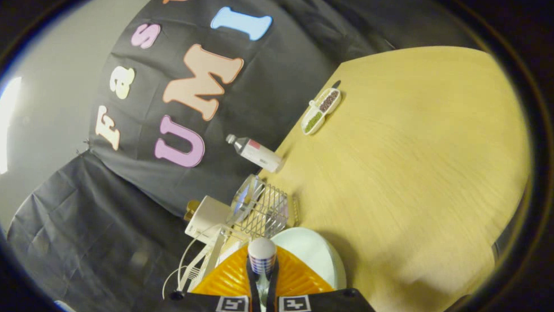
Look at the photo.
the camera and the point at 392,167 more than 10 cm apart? Yes.
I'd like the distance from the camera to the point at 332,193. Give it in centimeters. 24.2 cm.
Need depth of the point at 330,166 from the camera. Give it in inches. 11.5 in.
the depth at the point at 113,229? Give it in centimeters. 67.6 cm.
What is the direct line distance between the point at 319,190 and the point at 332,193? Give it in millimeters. 33 mm.
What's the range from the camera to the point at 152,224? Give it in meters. 0.863 m.
